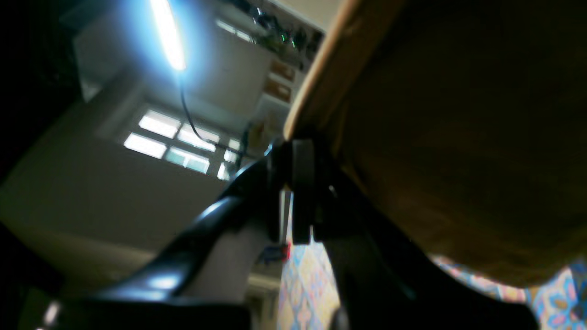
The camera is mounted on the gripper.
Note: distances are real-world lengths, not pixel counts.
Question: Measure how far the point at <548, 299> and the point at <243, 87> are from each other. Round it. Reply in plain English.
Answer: The point at <548, 299> and the point at <243, 87> sit about 2.8 m from each other.

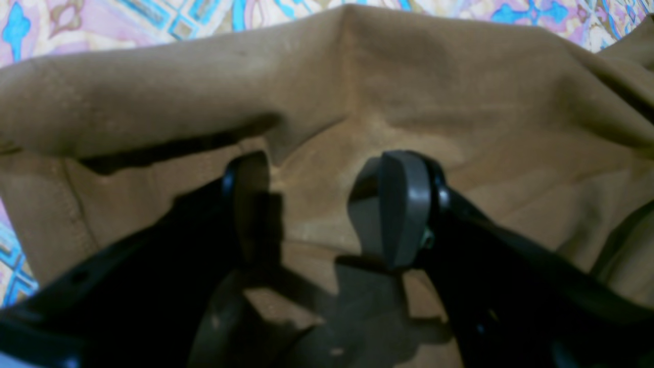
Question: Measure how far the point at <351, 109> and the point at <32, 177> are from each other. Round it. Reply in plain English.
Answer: The point at <351, 109> and the point at <32, 177> sit about 0.1 m from each other.

